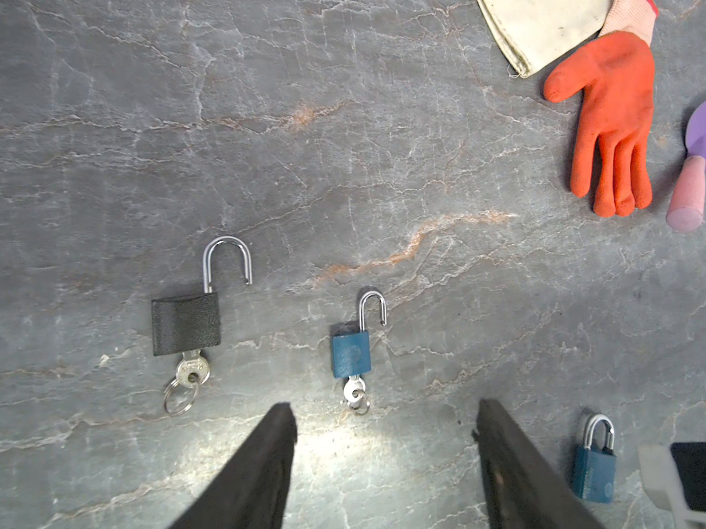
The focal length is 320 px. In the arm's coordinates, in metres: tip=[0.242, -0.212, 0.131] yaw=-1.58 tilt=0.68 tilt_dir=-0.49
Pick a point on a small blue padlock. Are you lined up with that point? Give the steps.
Small blue padlock: pixel (593, 468)
Going straight down, the gripper lands at: (310, 348)
Gap right in the image ≈ 0.228 m
Gap up in the image ≈ -0.101 m
Image right, in the arm's axes = (cos(yaw), sin(yaw)) = (cos(-1.58), sin(-1.58)) = (-0.009, -1.000)
Image up, in the arm's axes = (-sin(yaw), cos(yaw)) = (1.000, -0.009)
Move = gap right × image right + gap up × image up = 0.228 × (-0.009, -1.000) + (-0.101) × (1.000, -0.009) = (-0.103, -0.227) m
New position = tip + move = (0.242, -0.212) + (-0.103, -0.227) = (0.139, -0.439) m
Distance to move = √((-0.103)² + (-0.227)²) = 0.249 m
Lined up (within 0.02 m)? 0.249 ≥ 0.02, so no
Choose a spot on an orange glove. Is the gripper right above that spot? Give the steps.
Orange glove: pixel (609, 68)
Going straight down, the gripper lands at: (310, 348)
Gap right in the image ≈ 0.264 m
Gap up in the image ≈ 0.224 m
Image right, in the arm's axes = (cos(yaw), sin(yaw)) = (cos(-1.58), sin(-1.58)) = (-0.009, -1.000)
Image up, in the arm's axes = (-sin(yaw), cos(yaw)) = (1.000, -0.009)
Move = gap right × image right + gap up × image up = 0.264 × (-0.009, -1.000) + 0.224 × (1.000, -0.009) = (0.222, -0.266) m
New position = tip + move = (0.242, -0.212) + (0.222, -0.266) = (0.464, -0.478) m
Distance to move = √(0.222² + (-0.266)²) = 0.346 m
Lined up (within 0.02 m)? 0.346 ≥ 0.02, so no
